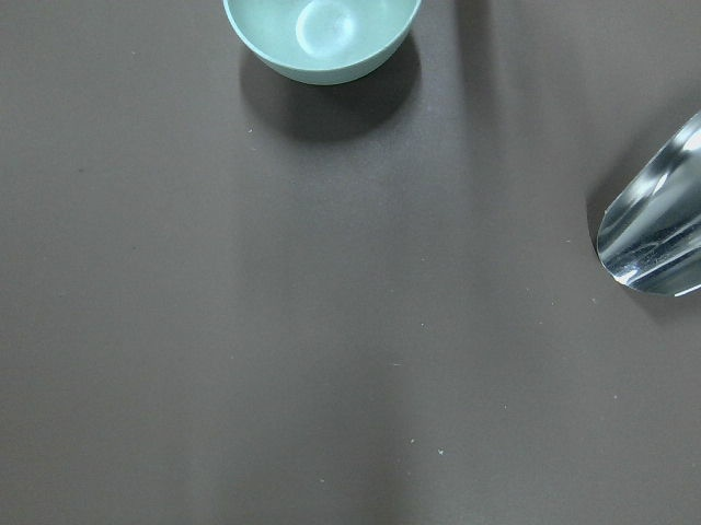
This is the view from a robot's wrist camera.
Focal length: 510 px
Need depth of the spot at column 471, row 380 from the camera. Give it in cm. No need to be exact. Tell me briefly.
The spot at column 471, row 380 sits 34cm from the camera.
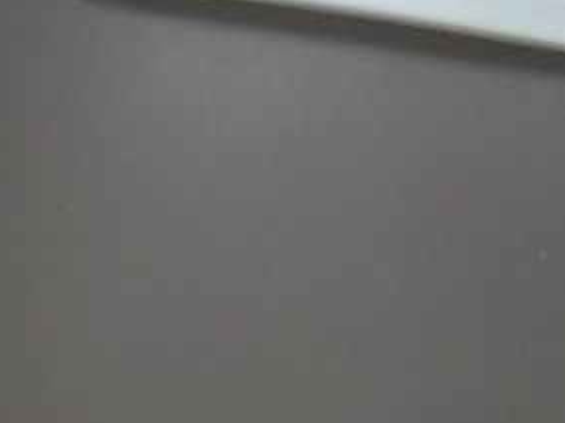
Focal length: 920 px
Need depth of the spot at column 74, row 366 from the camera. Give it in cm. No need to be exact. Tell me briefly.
The spot at column 74, row 366 sits 35cm from the camera.
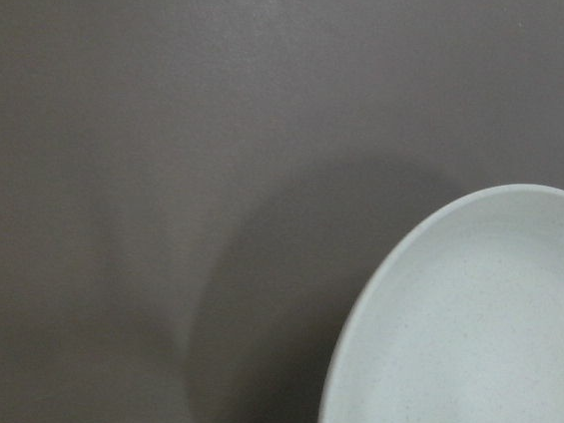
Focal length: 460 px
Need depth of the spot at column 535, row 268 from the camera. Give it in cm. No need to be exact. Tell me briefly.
The spot at column 535, row 268 sits 22cm from the camera.
